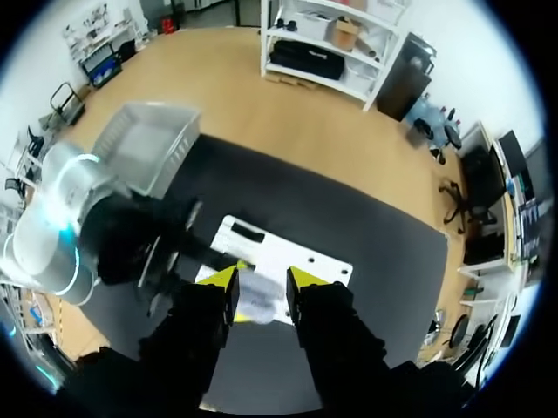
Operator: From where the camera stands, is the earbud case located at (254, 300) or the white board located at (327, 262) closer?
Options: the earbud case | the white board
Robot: the earbud case
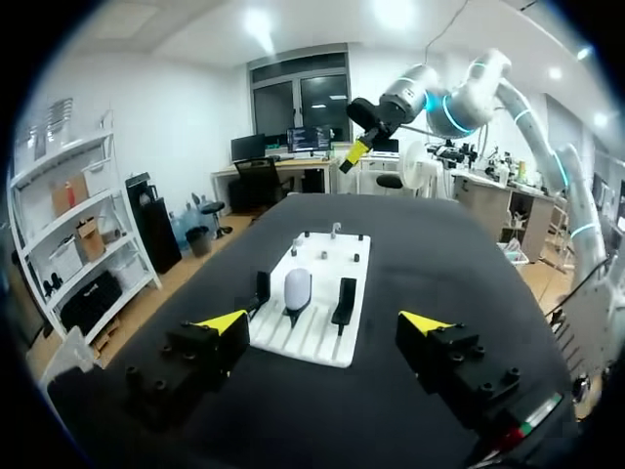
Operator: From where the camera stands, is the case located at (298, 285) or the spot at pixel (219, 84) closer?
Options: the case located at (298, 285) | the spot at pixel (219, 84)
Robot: the case located at (298, 285)
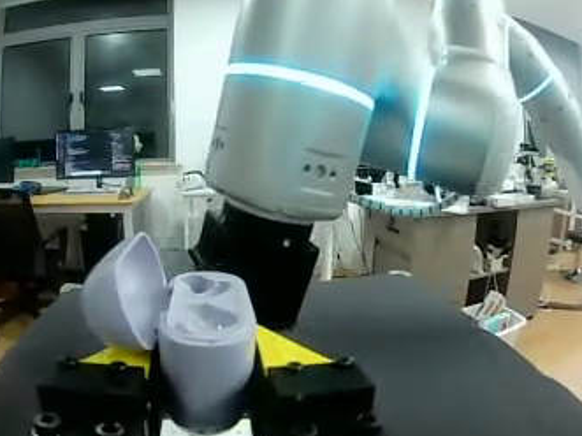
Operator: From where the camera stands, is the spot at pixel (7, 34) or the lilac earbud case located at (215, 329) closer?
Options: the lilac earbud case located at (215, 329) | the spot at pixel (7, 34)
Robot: the lilac earbud case located at (215, 329)
